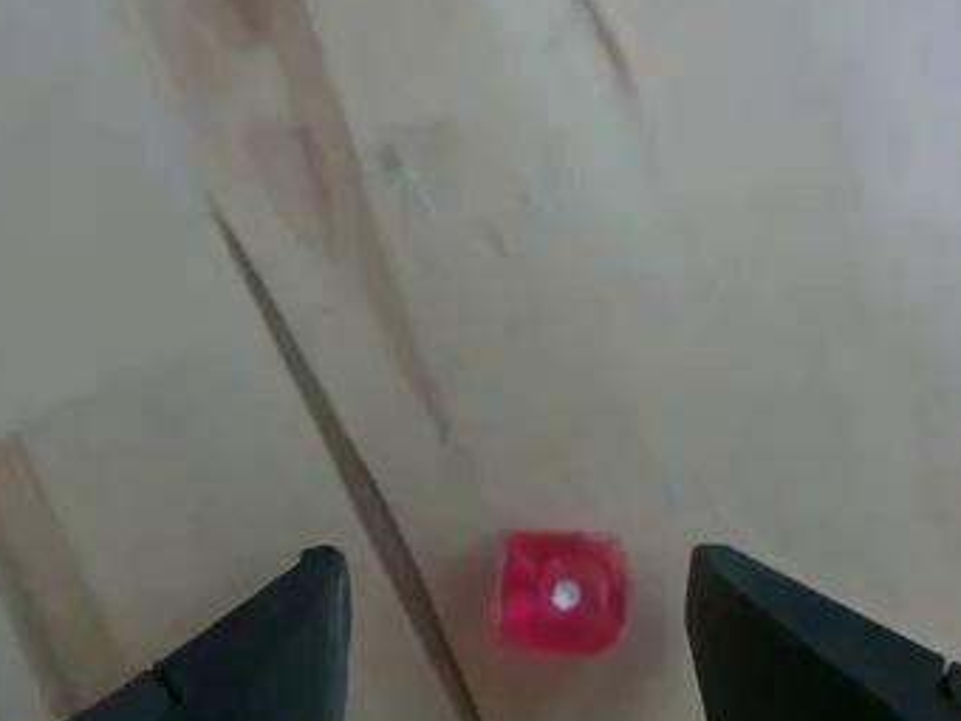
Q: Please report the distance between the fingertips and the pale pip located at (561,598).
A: approx. 0.1 inches
